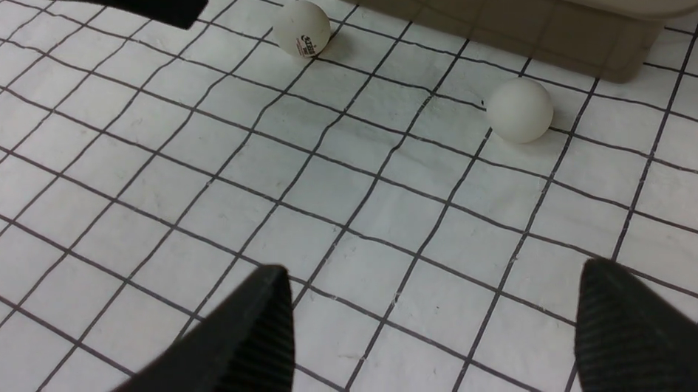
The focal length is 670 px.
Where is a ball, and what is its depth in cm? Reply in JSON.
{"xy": [519, 106], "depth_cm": 39.3}
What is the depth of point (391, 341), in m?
0.34
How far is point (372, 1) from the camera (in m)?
0.50
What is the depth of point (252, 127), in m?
0.45
